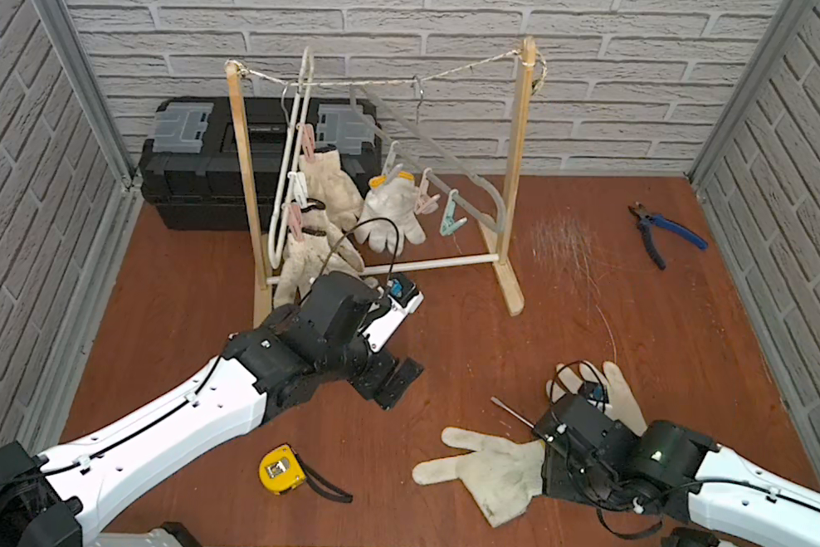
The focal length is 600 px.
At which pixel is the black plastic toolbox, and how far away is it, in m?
(188, 173), 1.005 m
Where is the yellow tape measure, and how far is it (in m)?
(281, 468), 0.833 m
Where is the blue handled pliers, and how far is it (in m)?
(647, 221), 1.147 m
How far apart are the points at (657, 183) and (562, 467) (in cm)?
70.4
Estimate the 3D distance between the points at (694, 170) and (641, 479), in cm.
86.2
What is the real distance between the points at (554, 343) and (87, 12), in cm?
95.5
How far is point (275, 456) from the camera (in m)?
0.854
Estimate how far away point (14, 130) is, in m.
0.896
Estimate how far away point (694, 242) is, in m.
1.118
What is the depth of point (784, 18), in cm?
97.4
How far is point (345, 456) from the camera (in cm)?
88.1
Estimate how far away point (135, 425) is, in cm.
48.1
